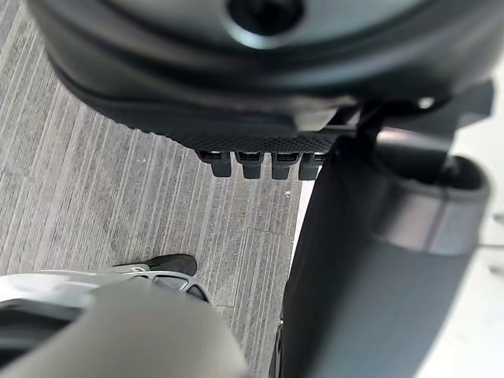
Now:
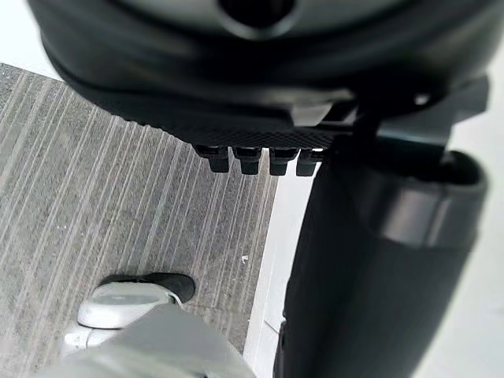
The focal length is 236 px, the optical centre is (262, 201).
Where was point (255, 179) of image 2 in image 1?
hidden
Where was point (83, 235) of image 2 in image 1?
[160, 168]
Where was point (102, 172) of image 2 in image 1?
hidden
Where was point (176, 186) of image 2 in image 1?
hidden
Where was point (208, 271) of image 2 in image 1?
[260, 202]
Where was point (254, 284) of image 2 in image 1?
[295, 214]
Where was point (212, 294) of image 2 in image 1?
[264, 221]
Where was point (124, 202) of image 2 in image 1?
hidden
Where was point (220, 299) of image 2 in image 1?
[270, 225]
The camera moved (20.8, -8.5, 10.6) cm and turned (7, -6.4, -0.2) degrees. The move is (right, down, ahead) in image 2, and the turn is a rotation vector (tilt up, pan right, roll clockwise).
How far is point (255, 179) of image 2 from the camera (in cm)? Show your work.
Match in image 1: hidden, so can't triangulate
Depth by eye ≈ 65.6 cm
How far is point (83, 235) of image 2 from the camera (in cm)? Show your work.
Match in image 1: (160, 168)
Lens distortion: small
Without the rotation = (160, 168) rotated by (-7, 6.4, 0.2) degrees = (191, 198)
Disparity in x = 191 - 83 = 108 px
Pixels from centre = 191 - 262 = -71 px
Depth = (focal length × move right - pixels from centre × move ahead) / disparity = (236 × 20.8 - (-71) × 10.6) / 108 = (4908.8 - (-752.6)) / 108 = 5661.4 / 108 = 52.4 cm
